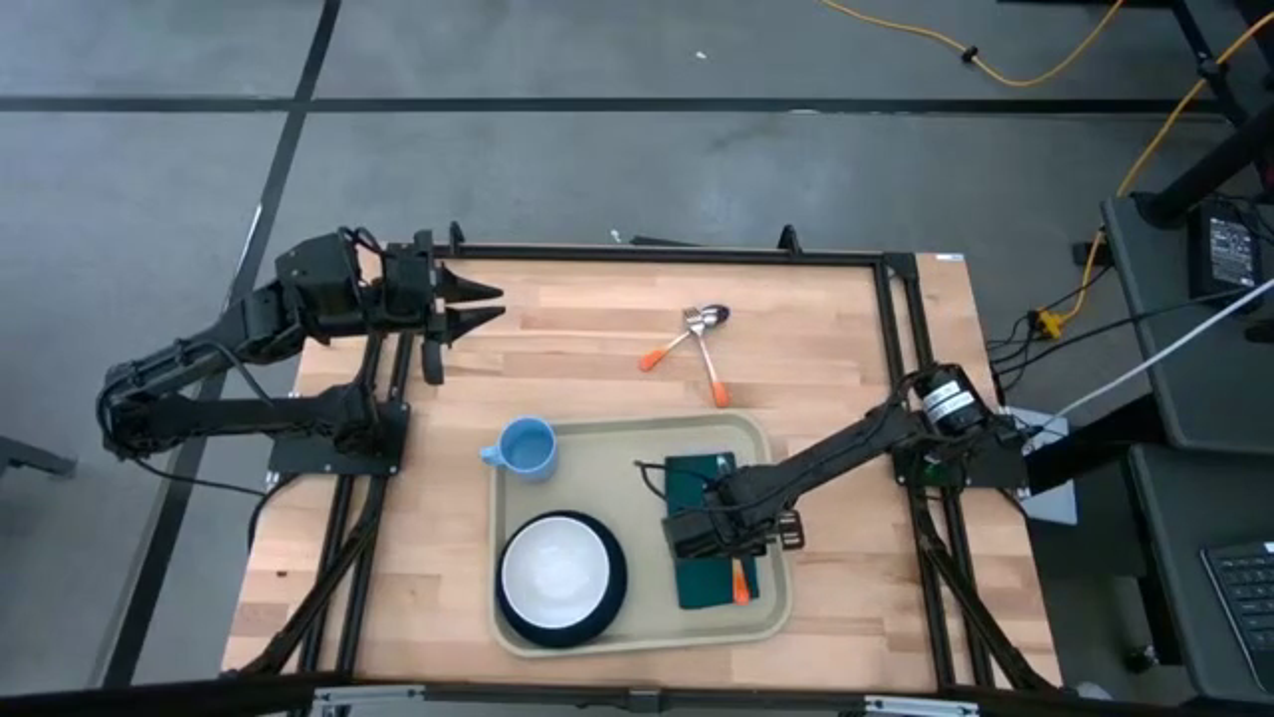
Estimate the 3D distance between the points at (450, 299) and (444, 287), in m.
0.029
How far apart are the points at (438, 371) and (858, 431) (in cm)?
45.9
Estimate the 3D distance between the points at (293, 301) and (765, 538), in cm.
67.0
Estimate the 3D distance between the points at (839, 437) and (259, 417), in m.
0.739
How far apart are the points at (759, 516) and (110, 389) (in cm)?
73.2
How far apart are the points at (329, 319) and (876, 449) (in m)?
0.605
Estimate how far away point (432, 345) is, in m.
0.690
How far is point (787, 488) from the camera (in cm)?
72.0
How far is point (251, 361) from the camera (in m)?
0.693
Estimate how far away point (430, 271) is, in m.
0.749
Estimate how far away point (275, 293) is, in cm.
68.4
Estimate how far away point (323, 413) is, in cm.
89.7
